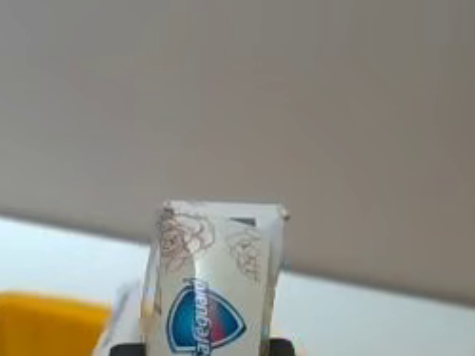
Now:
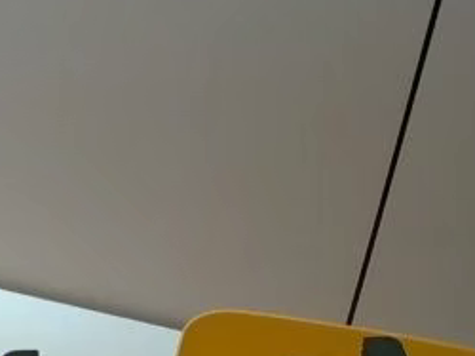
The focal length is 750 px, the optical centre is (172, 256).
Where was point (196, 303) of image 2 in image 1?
[427, 264]
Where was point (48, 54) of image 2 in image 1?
out of view
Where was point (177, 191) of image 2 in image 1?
[415, 136]
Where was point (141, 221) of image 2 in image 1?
[368, 173]
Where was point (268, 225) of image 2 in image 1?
out of view
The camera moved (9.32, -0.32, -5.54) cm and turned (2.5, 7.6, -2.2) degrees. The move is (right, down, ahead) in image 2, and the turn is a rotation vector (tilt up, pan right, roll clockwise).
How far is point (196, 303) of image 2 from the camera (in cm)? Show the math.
Same point in image 1: (427, 264)
Lens distortion: small
Corrected for the turn = (427, 264) rotated by (-2.5, -7.6, 2.2) degrees = (319, 304)
Parallax in x = 319 - 196 = 123 px
Pixels from centre = 319 - 172 = 147 px
Depth = (focal length × move right - pixels from centre × move ahead) / parallax = (750 × 9.32 - 147 × (-5.54)) / 123 = (6990 - (-814.38)) / 123 = 7804.38 / 123 = 63.5 cm
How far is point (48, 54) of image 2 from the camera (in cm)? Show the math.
Same point in image 1: out of view, so can't triangulate
Estimated depth ≈ 53.6 cm
